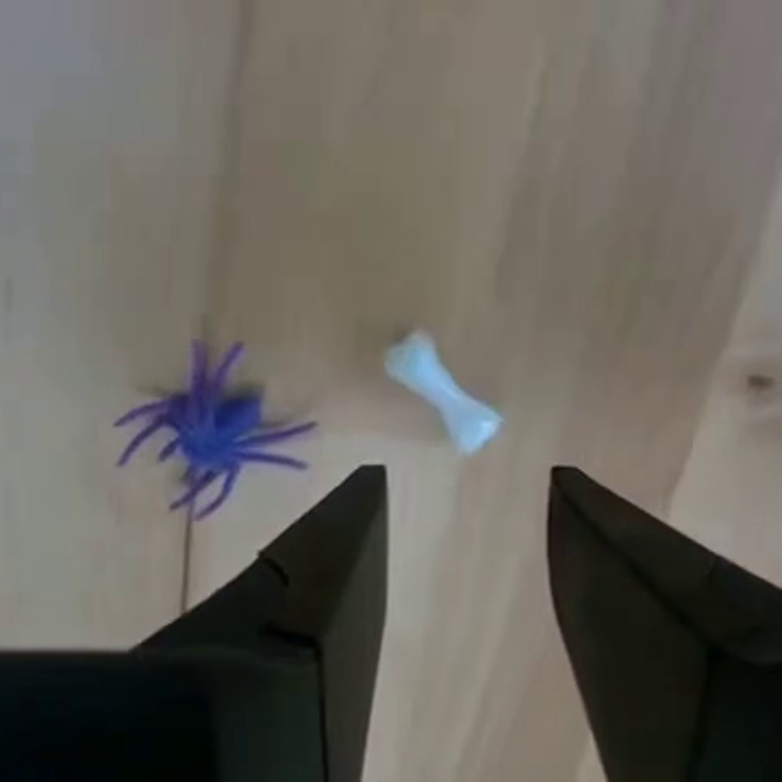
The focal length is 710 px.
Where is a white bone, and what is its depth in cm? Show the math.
Location: (444, 394)
Edge pixels: (398, 343), (489, 442)
Apparent size = √((489 - 398)² + (442 - 343)²) = 134 px
Actual size ≈ 2.5 cm
Distance = focal length · actual size / apparent size = 710 · 2.5 / 134 = 13.2 cm
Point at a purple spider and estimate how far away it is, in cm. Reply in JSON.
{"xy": [207, 429], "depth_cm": 12.8}
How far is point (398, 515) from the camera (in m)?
0.138
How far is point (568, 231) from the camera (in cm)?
11.8
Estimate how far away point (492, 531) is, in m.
0.140
